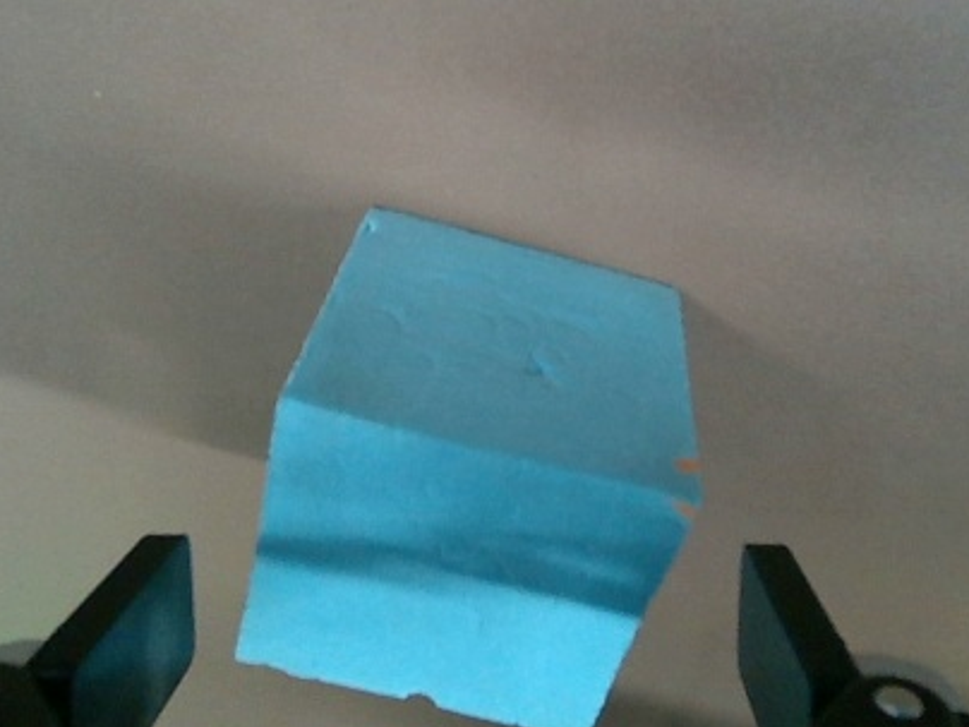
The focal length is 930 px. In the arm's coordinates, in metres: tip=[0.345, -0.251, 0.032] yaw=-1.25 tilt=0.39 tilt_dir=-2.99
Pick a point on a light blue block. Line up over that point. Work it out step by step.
Light blue block: at (471, 466)
Going straight down, the gripper lands at: (467, 589)
Gap right in the picture ~ 0.004 m
Gap up in the picture ~ 0.042 m
Picture right, in the arm's axes = (cos(yaw), sin(yaw)) = (cos(-1.25), sin(-1.25)) = (0.315, -0.949)
Picture up, in the arm's axes = (-sin(yaw), cos(yaw)) = (0.949, 0.315)
Move = gap right * picture right + gap up * picture up = 0.004 * (0.315, -0.949) + 0.042 * (0.949, 0.315) = (0.041, 0.009) m
Target = tip + move = (0.345, -0.251) + (0.041, 0.009) = (0.386, -0.242) m
Length of the move = sqrt(0.041**2 + 0.009**2) = 0.042 m
Lined up before moving (within 0.02 m)? 0.042 >= 0.02, so no
